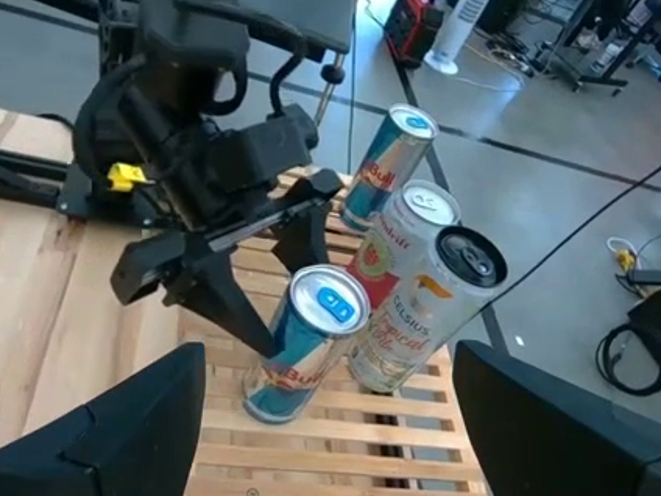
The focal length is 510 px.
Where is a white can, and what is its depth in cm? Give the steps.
Position in the image: (438, 295)
Opposite edges: (396, 287), (451, 334)
Size in the image = √((451 − 396)² + (334 − 287)²) = 72 px
Real size ≈ 5.2 cm
Distance = focal length × real size / size in the image = 510 × 5.2 / 72 = 36.8 cm
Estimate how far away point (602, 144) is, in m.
3.556
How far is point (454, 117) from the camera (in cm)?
311.3
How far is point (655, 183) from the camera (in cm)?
343.8
